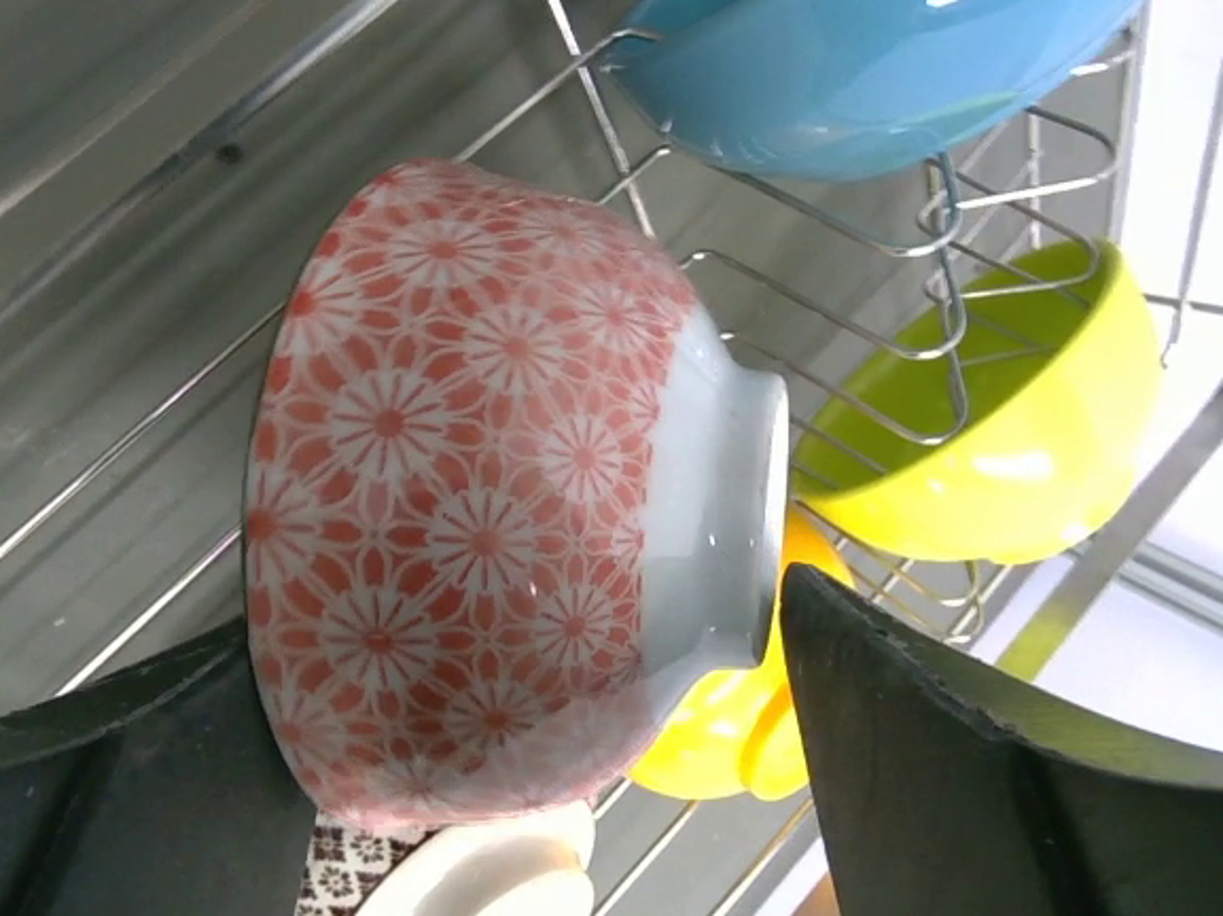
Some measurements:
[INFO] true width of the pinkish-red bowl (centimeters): 7
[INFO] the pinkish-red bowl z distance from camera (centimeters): 9
